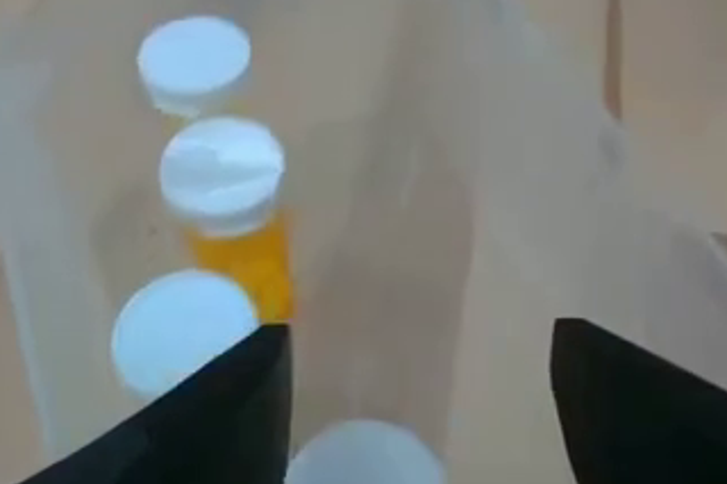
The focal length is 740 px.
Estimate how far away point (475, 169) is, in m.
0.23
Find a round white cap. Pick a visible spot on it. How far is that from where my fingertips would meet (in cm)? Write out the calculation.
Where the fingertips would meet: pixel (417, 354), depth: about 11.0 cm
Round white cap: pixel (223, 164), depth: about 15.1 cm
Ahead = object depth - fingertip depth = 15.1 - 11.0 = 4.1 cm
Right of the fingertips: about -3.6 cm
Down from the fingertips: about -3.2 cm
Distance = sqrt(ahead^2 + right^2 + down^2) = sqrt(4.1^2 + (-3.6)^2 + (-3.2)^2) = 6.3 cm
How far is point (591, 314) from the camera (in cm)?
20.5
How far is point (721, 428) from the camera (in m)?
0.07
